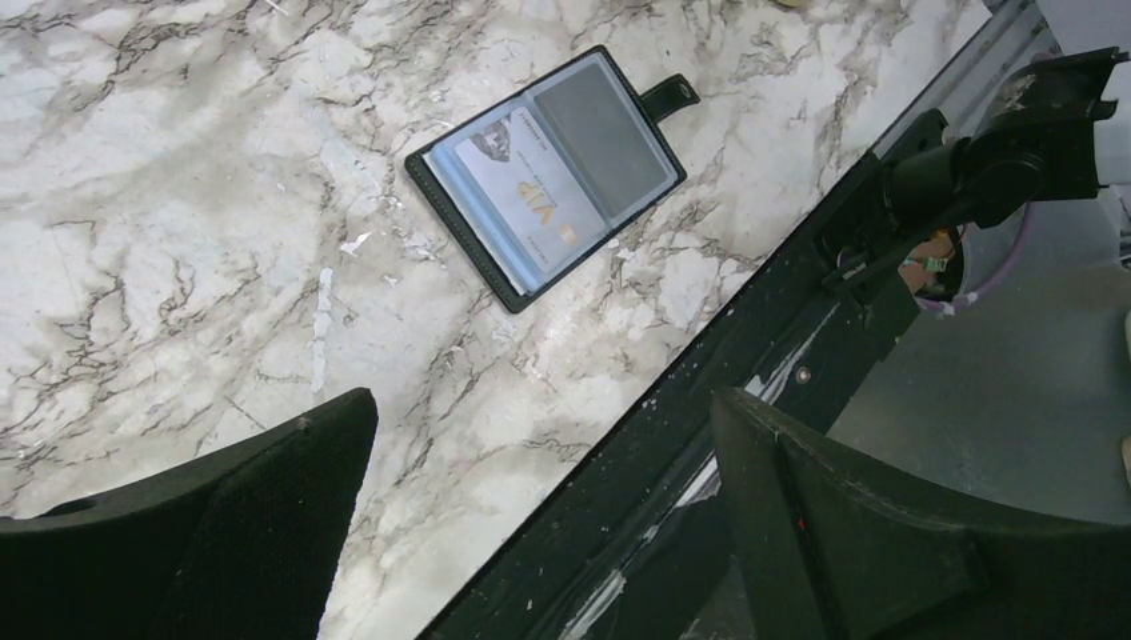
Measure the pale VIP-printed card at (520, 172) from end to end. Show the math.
Real size ≈ 8.5 cm
Edges: (487, 126), (576, 249)
Apparent size = √((576 - 487)² + (249 - 126)²) = 152 px
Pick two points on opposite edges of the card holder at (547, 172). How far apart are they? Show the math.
Real size ≈ 10.0 cm
Edges: (520, 90), (621, 228)
Apparent size = √((621 - 520)² + (228 - 90)²) = 171 px
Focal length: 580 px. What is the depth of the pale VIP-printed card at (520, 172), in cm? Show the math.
Depth = focal length × real size / apparent size = 580 × 8.5 / 152 = 32.4 cm
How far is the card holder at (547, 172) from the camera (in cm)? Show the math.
Depth = focal length × real size / apparent size = 580 × 10.0 / 171 = 33.9 cm
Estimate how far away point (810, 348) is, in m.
0.42
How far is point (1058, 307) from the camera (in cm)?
56.1
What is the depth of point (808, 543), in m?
0.09
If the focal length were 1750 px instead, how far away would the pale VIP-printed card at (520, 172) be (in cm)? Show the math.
Depth = focal length × real size / apparent size = 1750 × 8.5 / 152 = 97.9 cm
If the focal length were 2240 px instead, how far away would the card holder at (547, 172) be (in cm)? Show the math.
Depth = focal length × real size / apparent size = 2240 × 10.0 / 171 = 131.0 cm
